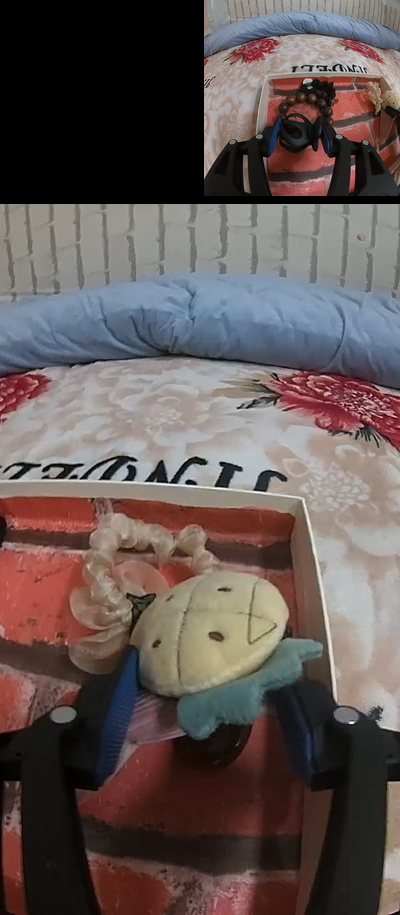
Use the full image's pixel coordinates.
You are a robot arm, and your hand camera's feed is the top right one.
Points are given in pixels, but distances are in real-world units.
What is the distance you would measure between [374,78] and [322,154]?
25.0 cm

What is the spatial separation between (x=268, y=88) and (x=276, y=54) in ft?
0.61

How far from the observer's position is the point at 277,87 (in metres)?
0.19

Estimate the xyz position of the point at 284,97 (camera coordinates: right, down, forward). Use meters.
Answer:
(-0.035, -0.002, 0.181)

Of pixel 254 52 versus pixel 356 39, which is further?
pixel 356 39

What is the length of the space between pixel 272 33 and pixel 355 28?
1.739ft

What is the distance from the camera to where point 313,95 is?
16.6 centimetres

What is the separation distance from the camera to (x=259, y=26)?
0.37m

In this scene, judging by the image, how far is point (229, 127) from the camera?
136 millimetres

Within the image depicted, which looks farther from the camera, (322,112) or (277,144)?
(322,112)

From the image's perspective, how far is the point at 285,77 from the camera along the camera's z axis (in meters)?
0.18

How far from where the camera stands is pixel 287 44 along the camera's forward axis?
0.35 metres

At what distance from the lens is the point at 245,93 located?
0.19 meters

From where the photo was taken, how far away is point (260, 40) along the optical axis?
1.315 feet

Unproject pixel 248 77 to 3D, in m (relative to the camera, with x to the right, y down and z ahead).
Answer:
(-0.150, -0.057, 0.224)

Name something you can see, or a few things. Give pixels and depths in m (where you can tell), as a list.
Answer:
- rolled blue quilt [298,24]: 0.394 m
- floral bedspread [223,90]: 0.195 m
- black scrunchie [319,89]: 0.179 m
- brown wooden bead bracelet [311,98]

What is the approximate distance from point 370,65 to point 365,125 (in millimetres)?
265
